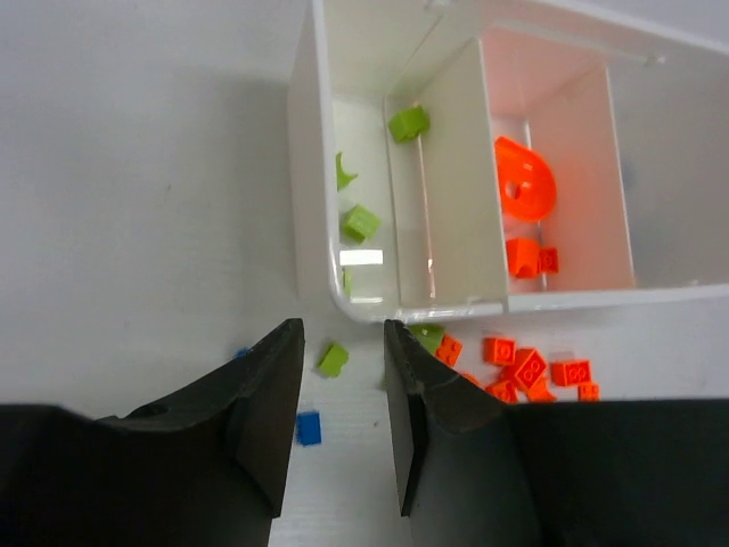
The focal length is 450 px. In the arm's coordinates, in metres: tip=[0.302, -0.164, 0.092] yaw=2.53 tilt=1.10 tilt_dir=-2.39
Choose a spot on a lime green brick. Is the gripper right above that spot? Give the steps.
Lime green brick: at (335, 358)
Spot straight below the gripper: (349, 328)
Offset right in the image: about 0.023 m (as if seen from straight overhead; perspective puts the point's pixel left of the landing spot)
Offset up in the image: about -0.010 m
Image right, in the arm's axes = (cos(yaw), sin(yaw)) = (cos(2.53), sin(2.53)) = (-0.819, 0.574)
Image up, in the arm's axes = (-sin(yaw), cos(yaw)) = (-0.574, -0.819)
Move = offset right * image right + offset up * image up = 0.023 * (-0.819, 0.574) + (-0.010) * (-0.574, -0.819) = (-0.013, 0.021) m
Target = tip + move = (0.302, -0.164) + (-0.013, 0.021) = (0.289, -0.143) m
Distance to move = sqrt((-0.013)^2 + 0.021^2) = 0.025 m
Lined up (within 0.02 m)? 0.025 >= 0.02, so no
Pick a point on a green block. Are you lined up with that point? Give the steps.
Green block: at (411, 122)
Spot straight below the gripper: (349, 328)
Offset right in the image: about 0.061 m
Offset up in the image: about 0.122 m
Image right, in the arm's axes = (cos(yaw), sin(yaw)) = (cos(2.53), sin(2.53)) = (-0.819, 0.574)
Image up, in the arm's axes = (-sin(yaw), cos(yaw)) = (-0.574, -0.819)
Move = offset right * image right + offset up * image up = 0.061 * (-0.819, 0.574) + 0.122 * (-0.574, -0.819) = (-0.120, -0.065) m
Target = tip + move = (0.302, -0.164) + (-0.120, -0.065) = (0.182, -0.229) m
Distance to move = sqrt((-0.120)^2 + (-0.065)^2) = 0.136 m
Lined up (within 0.02 m)? 0.136 >= 0.02, so no
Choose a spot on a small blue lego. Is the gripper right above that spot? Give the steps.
Small blue lego: at (308, 421)
Spot straight below the gripper: (349, 328)
Offset right in the image: about 0.009 m (as if seen from straight overhead; perspective puts the point's pixel left of the landing spot)
Offset up in the image: about -0.041 m
Image right, in the arm's axes = (cos(yaw), sin(yaw)) = (cos(2.53), sin(2.53)) = (-0.819, 0.574)
Image up, in the arm's axes = (-sin(yaw), cos(yaw)) = (-0.574, -0.819)
Move = offset right * image right + offset up * image up = 0.009 * (-0.819, 0.574) + (-0.041) * (-0.574, -0.819) = (0.016, 0.039) m
Target = tip + move = (0.302, -0.164) + (0.016, 0.039) = (0.318, -0.125) m
Distance to move = sqrt(0.016^2 + 0.039^2) = 0.042 m
Lined up (within 0.02 m)? 0.042 >= 0.02, so no
